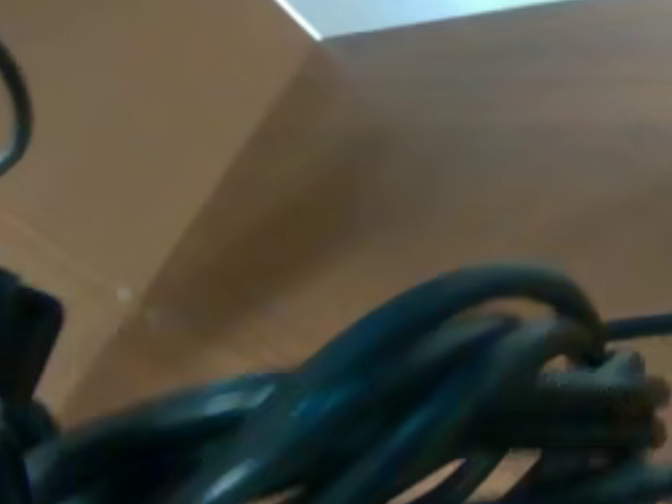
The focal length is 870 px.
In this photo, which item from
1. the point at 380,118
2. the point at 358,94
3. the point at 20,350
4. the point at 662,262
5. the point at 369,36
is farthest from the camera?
the point at 369,36

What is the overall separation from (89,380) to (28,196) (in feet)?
0.729

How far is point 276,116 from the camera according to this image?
113.0cm

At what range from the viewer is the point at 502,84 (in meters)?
0.786

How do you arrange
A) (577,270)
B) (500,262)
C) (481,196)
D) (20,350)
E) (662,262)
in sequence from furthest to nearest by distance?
(481,196)
(500,262)
(577,270)
(662,262)
(20,350)

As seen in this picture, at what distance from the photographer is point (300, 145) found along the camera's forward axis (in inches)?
40.43

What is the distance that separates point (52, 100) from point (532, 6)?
54.9 cm

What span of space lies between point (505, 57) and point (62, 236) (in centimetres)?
54.9

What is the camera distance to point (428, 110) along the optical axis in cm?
85.9

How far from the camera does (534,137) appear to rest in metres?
0.706

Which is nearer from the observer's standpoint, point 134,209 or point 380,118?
point 380,118

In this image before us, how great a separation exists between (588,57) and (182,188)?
57.0 cm

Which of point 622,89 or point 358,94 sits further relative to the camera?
point 358,94

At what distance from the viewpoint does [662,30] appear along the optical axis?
2.169ft

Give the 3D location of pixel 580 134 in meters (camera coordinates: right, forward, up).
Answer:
(0.194, 0.665, 0.093)

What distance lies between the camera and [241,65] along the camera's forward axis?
112.7cm

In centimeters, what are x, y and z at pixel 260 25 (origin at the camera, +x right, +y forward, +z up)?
(-9.7, 113.6, 29.8)

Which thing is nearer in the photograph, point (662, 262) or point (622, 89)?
point (662, 262)

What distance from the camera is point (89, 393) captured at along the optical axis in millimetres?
1036

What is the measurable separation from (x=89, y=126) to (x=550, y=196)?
0.601m

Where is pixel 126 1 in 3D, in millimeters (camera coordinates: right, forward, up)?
(-245, 1042, 298)

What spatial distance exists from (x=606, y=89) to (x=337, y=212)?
0.307 m

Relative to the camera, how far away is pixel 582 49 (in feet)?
2.377
